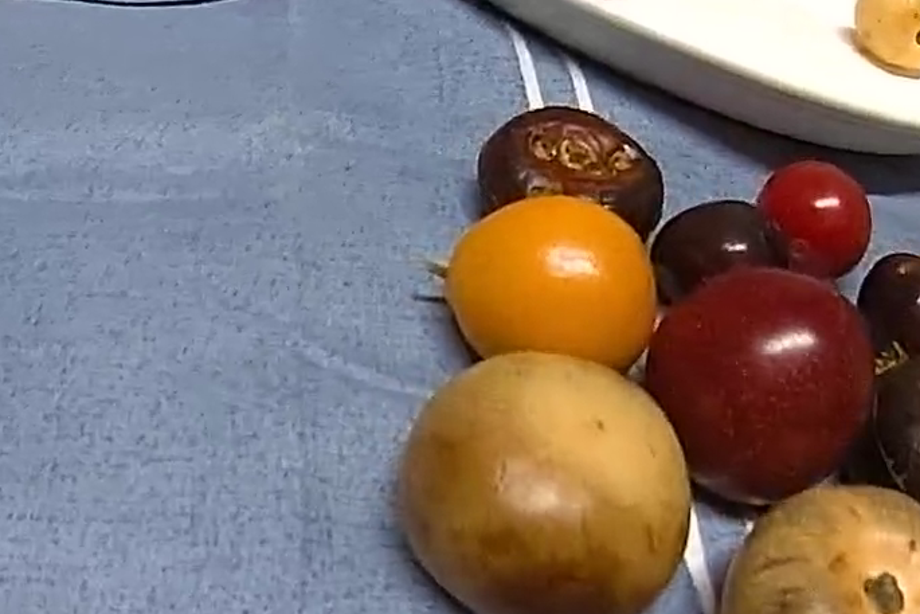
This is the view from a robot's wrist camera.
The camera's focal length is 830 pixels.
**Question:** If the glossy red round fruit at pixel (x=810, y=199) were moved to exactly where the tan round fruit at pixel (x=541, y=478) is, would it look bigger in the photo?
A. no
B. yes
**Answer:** B.

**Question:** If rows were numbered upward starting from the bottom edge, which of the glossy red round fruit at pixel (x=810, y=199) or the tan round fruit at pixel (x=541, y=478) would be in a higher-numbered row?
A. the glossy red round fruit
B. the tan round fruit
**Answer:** A.

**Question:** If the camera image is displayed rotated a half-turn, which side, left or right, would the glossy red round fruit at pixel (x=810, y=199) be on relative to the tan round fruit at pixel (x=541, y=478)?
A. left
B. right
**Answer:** A.

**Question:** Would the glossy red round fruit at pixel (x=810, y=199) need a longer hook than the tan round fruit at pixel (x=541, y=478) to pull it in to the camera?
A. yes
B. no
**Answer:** A.

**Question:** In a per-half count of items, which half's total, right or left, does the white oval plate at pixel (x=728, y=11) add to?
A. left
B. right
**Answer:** B.

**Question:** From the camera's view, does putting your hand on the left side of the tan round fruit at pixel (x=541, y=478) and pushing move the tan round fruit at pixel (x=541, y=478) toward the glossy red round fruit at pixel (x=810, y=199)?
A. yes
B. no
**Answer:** A.

